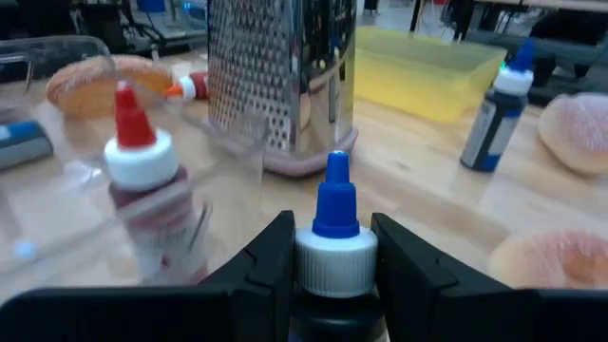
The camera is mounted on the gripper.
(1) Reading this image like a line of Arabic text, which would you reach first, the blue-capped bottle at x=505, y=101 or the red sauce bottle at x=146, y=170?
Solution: The blue-capped bottle
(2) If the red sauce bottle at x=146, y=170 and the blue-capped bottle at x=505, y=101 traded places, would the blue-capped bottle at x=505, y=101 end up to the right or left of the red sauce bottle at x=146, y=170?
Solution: Left
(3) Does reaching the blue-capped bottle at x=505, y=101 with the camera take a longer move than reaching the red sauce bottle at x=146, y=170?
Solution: Yes
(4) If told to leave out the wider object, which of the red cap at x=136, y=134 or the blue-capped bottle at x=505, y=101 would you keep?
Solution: The red cap
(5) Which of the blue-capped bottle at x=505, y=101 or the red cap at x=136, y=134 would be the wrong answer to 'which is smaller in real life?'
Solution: The blue-capped bottle
